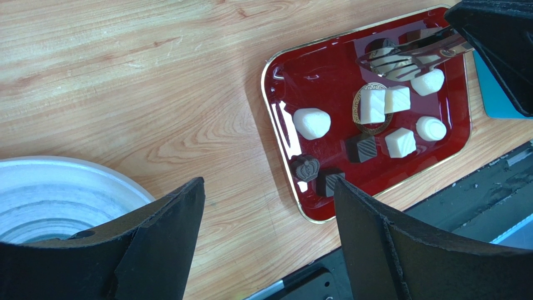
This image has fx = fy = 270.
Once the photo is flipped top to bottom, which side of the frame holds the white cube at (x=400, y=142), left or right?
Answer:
right
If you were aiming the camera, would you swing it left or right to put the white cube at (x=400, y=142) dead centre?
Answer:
right
